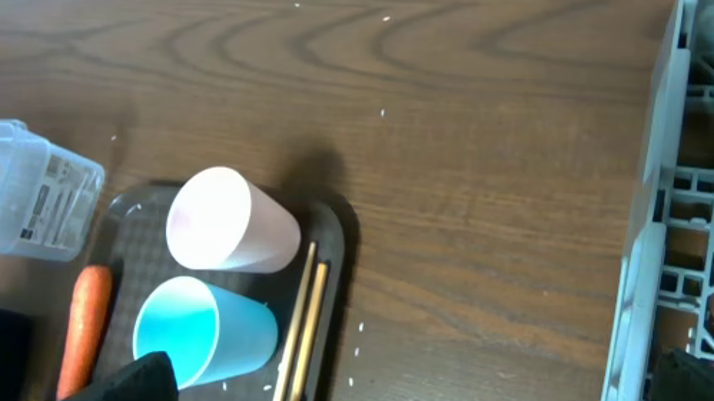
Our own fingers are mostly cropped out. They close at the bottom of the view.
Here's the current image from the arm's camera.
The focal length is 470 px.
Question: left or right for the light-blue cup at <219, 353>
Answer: left

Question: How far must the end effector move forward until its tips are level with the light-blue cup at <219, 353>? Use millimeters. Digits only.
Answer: 175

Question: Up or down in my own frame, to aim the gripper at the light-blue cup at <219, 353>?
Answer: down

